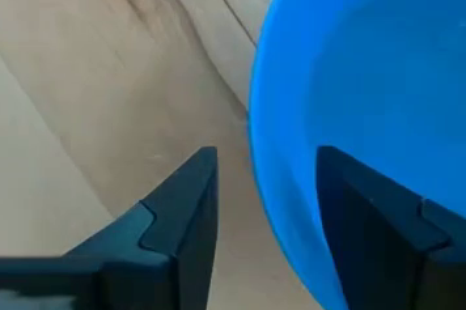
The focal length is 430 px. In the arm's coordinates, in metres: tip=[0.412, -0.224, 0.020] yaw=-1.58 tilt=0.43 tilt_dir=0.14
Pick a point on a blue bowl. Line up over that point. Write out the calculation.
Blue bowl: pixel (457, 54)
Spot straight below the gripper: (277, 170)
Offset right in the picture ≈ 0.058 m
Offset up in the picture ≈ 0.034 m
Picture right, in the arm's axes = (cos(yaw), sin(yaw)) = (cos(-1.58), sin(-1.58)) = (-0.009, -1.000)
Picture up, in the arm's axes = (-sin(yaw), cos(yaw)) = (1.000, -0.009)
Move = offset right × picture right + offset up × picture up = 0.058 × (-0.009, -1.000) + 0.034 × (1.000, -0.009) = (0.033, -0.058) m
Goal = tip + move = (0.412, -0.224) + (0.033, -0.058) = (0.445, -0.282) m
Distance to move = √(0.033² + (-0.058)²) = 0.067 m
Lined up already (within 0.02 m)? 0.067 ≥ 0.02, so no
